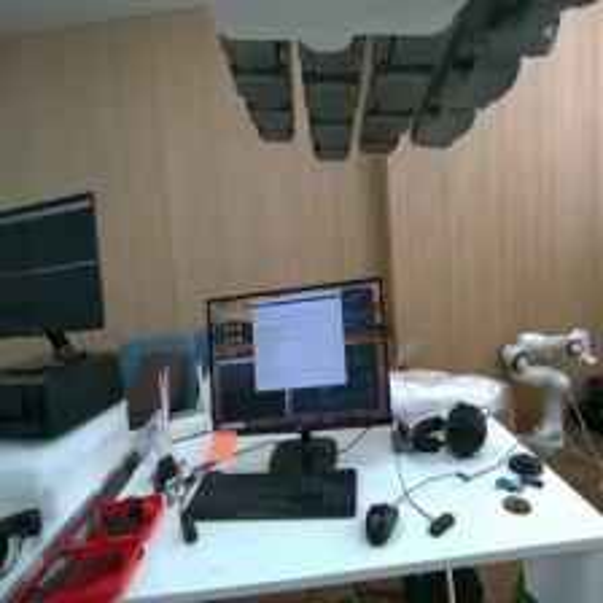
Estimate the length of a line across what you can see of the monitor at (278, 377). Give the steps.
Actual size ≈ 51.9 cm
Edges: (213, 382), (385, 371)
Size in pixels = sqrt((385 - 213)^2 + (382 - 371)^2) = 172 px
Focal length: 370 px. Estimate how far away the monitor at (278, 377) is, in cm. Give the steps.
Depth = focal length * actual size / size in pixels = 370 * 51.9 / 172 = 111.6 cm
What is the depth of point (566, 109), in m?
2.631
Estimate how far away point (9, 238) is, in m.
1.226
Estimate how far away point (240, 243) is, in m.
2.761
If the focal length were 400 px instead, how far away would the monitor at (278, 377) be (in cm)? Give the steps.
Depth = focal length * actual size / size in pixels = 400 * 51.9 / 172 = 120.7 cm
